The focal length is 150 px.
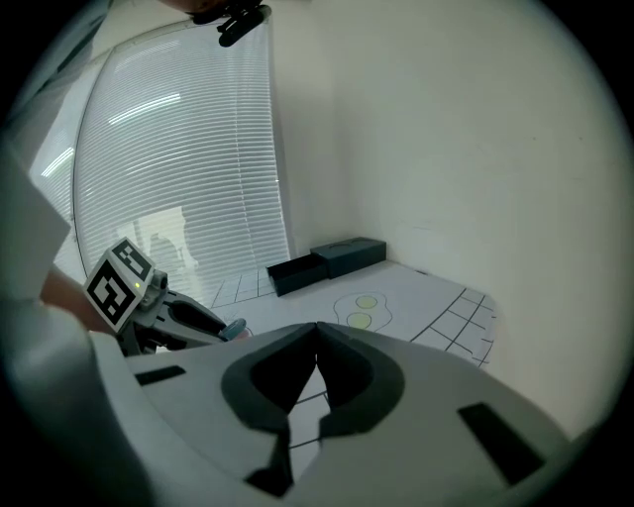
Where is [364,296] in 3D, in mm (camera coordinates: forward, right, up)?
(329, 107, -104)

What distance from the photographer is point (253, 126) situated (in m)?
0.483

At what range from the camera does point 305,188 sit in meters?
0.592

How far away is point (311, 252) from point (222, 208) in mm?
392

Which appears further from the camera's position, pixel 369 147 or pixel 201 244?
pixel 201 244

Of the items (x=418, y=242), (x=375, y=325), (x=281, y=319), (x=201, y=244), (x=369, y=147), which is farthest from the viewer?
(x=201, y=244)

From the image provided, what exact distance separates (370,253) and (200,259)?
0.650 m

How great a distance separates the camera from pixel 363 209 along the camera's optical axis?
0.563 metres

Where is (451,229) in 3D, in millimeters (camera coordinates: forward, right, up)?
(281, 314, 53)

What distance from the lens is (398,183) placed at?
15.34 inches

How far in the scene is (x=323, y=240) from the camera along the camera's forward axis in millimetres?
664

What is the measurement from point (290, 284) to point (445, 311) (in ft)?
1.165

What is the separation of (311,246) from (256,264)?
9.91 inches

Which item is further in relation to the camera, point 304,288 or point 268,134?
point 268,134

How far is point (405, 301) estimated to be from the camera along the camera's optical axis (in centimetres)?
28.0

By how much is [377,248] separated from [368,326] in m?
0.294

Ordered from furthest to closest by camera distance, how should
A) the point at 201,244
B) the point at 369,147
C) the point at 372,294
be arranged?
the point at 201,244 > the point at 369,147 > the point at 372,294

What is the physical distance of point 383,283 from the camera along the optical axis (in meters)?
0.362

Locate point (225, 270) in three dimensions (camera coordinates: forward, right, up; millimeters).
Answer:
(564, -384, -80)

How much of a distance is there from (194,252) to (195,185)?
0.263 meters

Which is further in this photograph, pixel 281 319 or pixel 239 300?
pixel 239 300

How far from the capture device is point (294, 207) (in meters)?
0.594

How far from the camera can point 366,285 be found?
1.214ft
